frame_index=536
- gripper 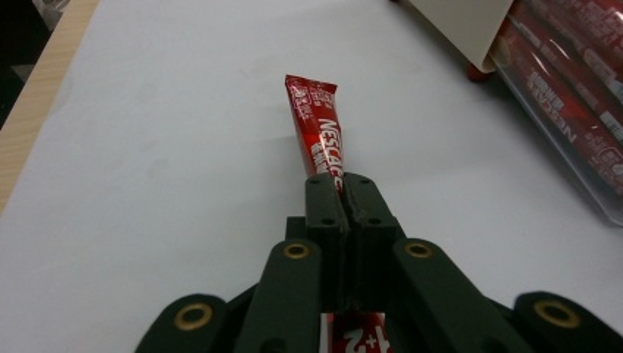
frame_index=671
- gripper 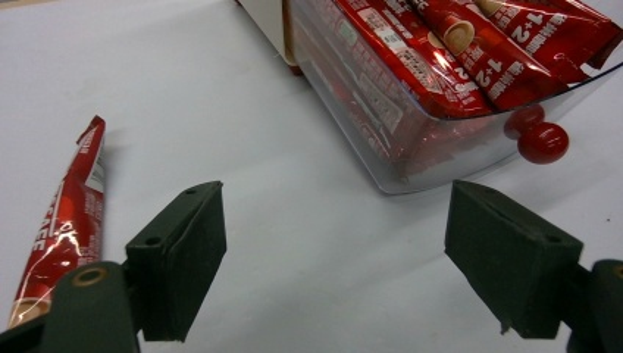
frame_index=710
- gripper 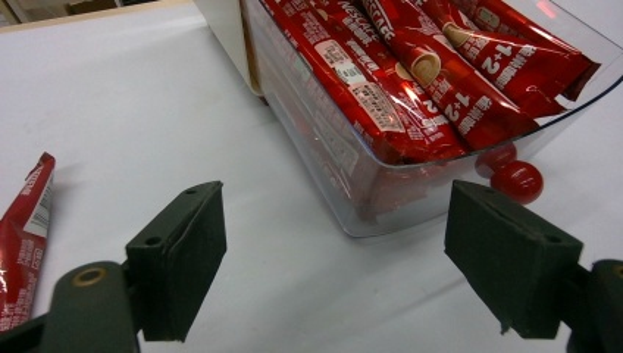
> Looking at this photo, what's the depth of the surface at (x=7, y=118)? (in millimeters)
207 millimeters.
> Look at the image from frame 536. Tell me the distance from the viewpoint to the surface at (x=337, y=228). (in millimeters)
77 millimeters.
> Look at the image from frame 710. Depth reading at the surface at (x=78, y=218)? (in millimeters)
154 millimeters.
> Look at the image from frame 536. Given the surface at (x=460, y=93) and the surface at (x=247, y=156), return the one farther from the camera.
The surface at (x=460, y=93).
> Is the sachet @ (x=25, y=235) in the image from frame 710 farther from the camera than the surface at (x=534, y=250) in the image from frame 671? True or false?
True.
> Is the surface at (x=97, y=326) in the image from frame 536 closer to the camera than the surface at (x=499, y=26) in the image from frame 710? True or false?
True.
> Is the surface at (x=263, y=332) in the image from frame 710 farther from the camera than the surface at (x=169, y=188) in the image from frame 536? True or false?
False.
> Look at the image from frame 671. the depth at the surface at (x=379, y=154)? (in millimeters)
142 millimeters.
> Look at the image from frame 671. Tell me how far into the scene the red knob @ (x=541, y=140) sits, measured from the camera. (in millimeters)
128 millimeters.
